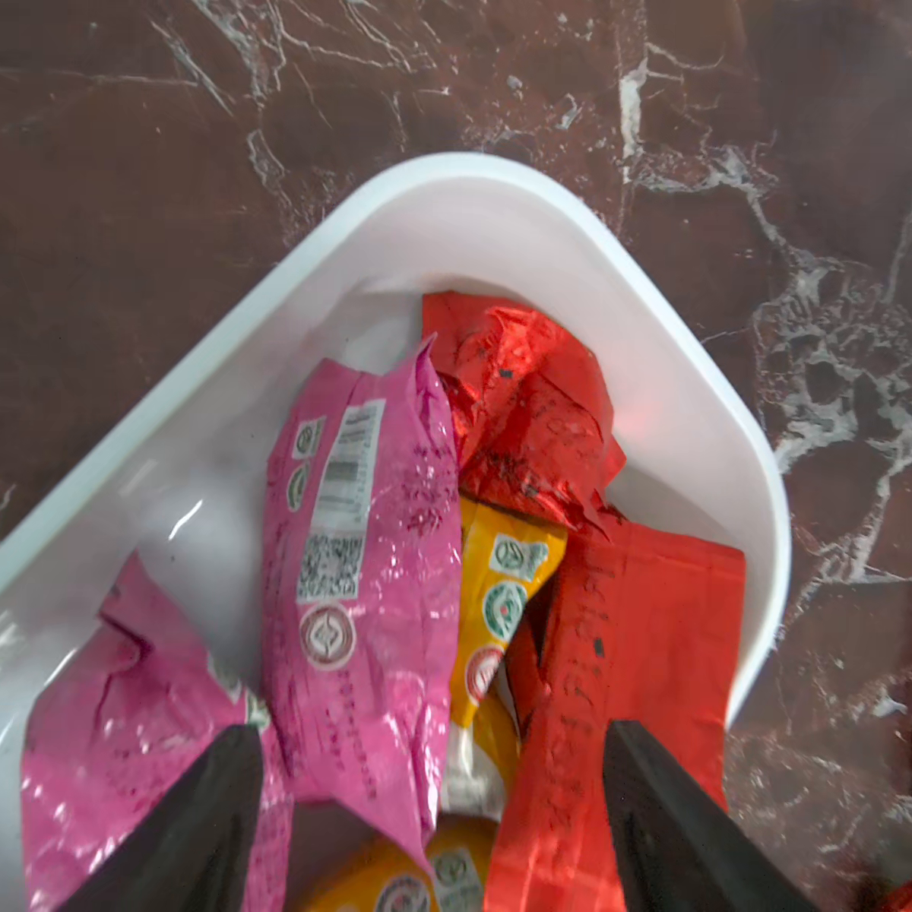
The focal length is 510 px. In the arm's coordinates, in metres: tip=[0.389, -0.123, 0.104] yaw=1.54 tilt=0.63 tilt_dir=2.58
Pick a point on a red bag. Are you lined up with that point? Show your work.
Red bag: at (541, 457)
Spot straight below the gripper: (384, 680)
Error right in the picture ≈ 0.048 m
Error up in the picture ≈ 0.053 m
Picture right, in the arm's axes = (cos(yaw), sin(yaw)) = (cos(1.54), sin(1.54)) = (0.031, 1.000)
Picture up, in the arm's axes = (-sin(yaw), cos(yaw)) = (-1.000, 0.031)
Move = error right × picture right + error up × picture up = 0.048 × (0.031, 1.000) + 0.053 × (-1.000, 0.031) = (-0.052, 0.050) m
New position = tip + move = (0.389, -0.123) + (-0.052, 0.050) = (0.337, -0.073) m
Distance to move = √((-0.052)² + 0.050²) = 0.072 m
Lined up (within 0.02 m)? 0.072 ≥ 0.02, so no
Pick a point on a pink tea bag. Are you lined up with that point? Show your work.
Pink tea bag: at (364, 555)
Spot straight below the gripper: (384, 680)
Error right in the picture ≈ -0.005 m
Error up in the picture ≈ 0.029 m
Picture right, in the arm's axes = (cos(yaw), sin(yaw)) = (cos(1.54), sin(1.54)) = (0.031, 1.000)
Picture up, in the arm's axes = (-sin(yaw), cos(yaw)) = (-1.000, 0.031)
Move = error right × picture right + error up × picture up = -0.005 × (0.031, 1.000) + 0.029 × (-1.000, 0.031) = (-0.029, -0.004) m
New position = tip + move = (0.389, -0.123) + (-0.029, -0.004) = (0.360, -0.127) m
Distance to move = √((-0.029)² + (-0.004)²) = 0.029 m
Lined up (within 0.02 m)? 0.029 ≥ 0.02, so no
